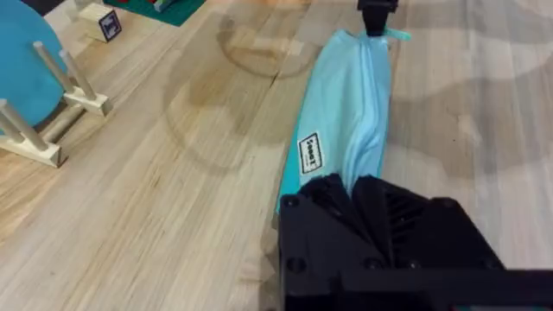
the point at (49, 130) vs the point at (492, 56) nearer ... The point at (49, 130)
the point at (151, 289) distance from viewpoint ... 9.2 inches
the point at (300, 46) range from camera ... 15.9 inches
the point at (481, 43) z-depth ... 17.0 inches
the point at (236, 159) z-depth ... 11.9 inches
